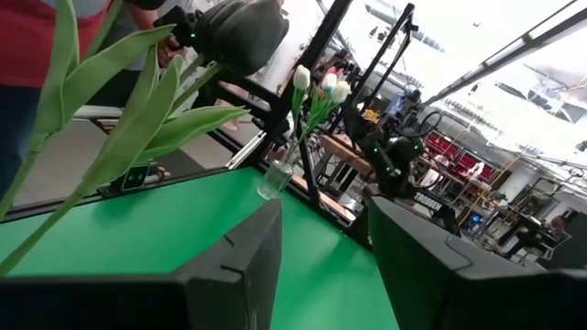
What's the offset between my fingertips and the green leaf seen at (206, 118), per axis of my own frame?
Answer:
left 0.067 m, up 0.013 m, forward 0.098 m
